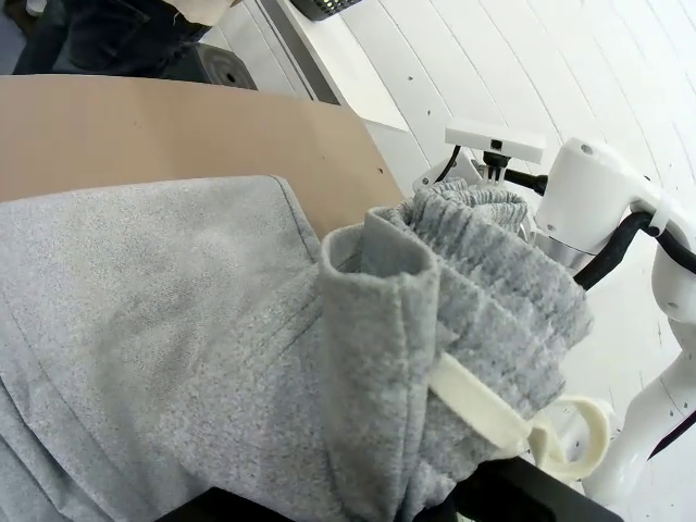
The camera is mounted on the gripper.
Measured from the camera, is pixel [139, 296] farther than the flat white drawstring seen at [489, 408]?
yes
